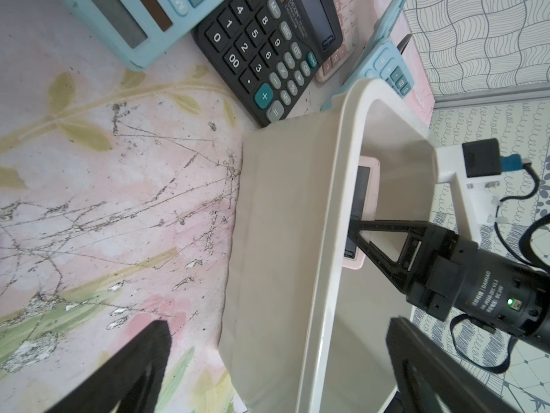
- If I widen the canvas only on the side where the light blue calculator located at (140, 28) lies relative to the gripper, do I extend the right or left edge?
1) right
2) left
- 2
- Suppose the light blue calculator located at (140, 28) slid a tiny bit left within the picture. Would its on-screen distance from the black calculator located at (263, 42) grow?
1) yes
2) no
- 1
